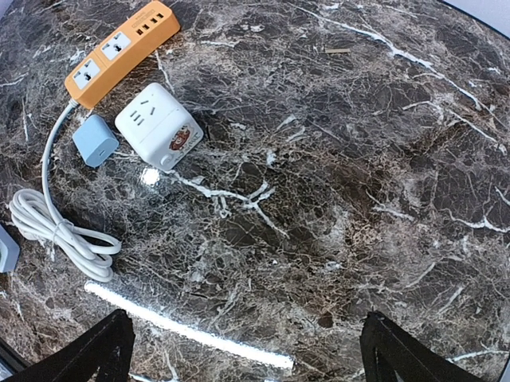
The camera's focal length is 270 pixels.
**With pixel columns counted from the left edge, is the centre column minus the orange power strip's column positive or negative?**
positive

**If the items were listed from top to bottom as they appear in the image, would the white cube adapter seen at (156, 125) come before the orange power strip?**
no

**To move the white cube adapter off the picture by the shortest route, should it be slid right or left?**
left

